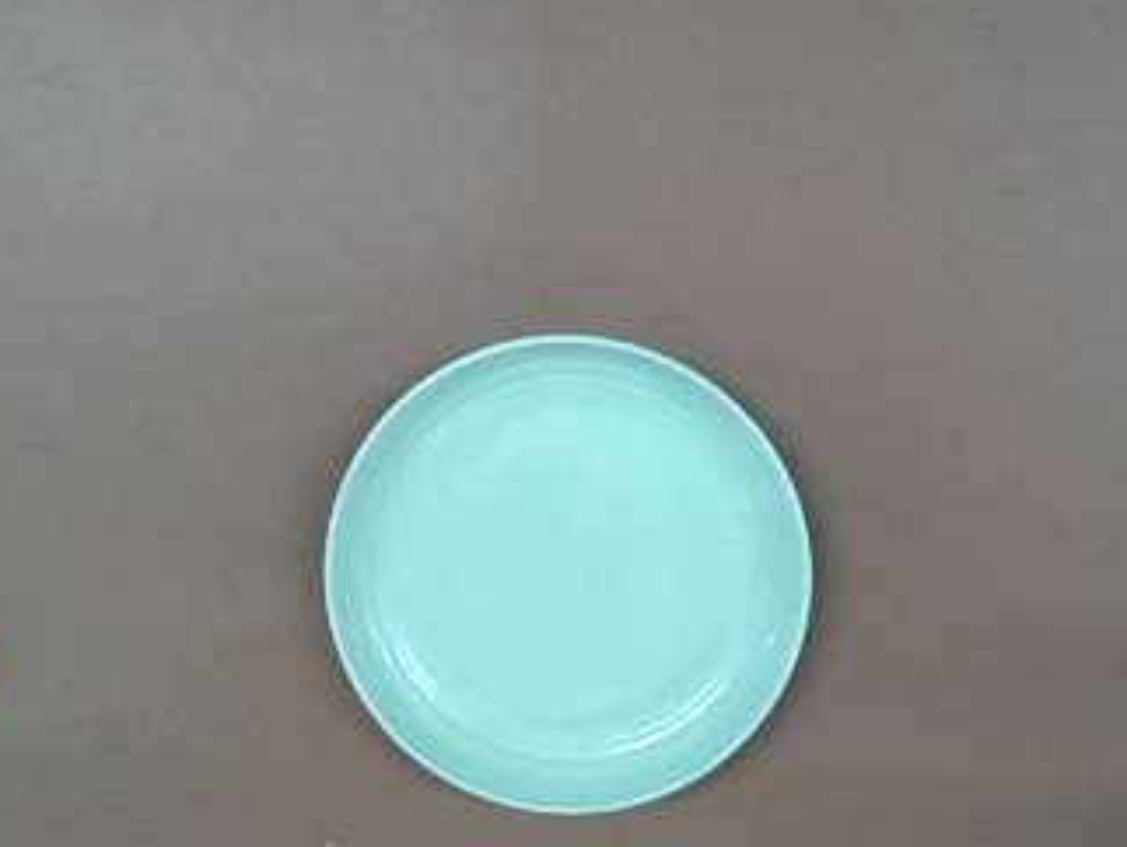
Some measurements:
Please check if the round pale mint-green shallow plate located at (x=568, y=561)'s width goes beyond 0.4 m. No
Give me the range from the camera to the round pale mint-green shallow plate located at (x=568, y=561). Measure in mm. The round pale mint-green shallow plate located at (x=568, y=561) sits about 573 mm away.
